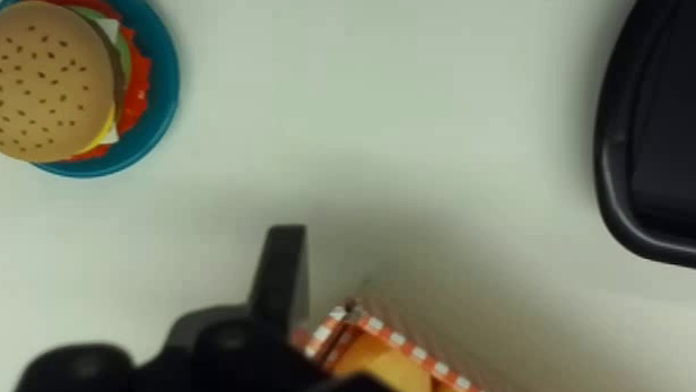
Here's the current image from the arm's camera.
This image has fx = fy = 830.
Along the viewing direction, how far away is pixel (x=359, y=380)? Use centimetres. Looks like 10.1 cm.
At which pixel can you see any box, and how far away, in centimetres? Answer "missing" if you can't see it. (x=419, y=354), 33.5 cm
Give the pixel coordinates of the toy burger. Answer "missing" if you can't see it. (x=42, y=84)
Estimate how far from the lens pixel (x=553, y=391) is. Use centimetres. It's 44.6 cm away.
